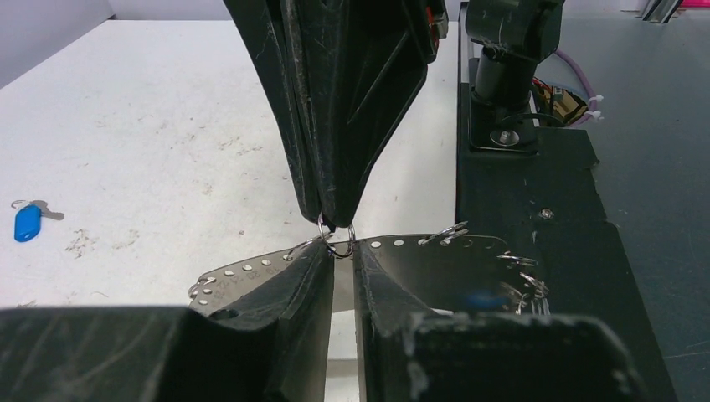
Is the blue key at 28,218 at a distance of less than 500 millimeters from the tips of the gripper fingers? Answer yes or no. yes
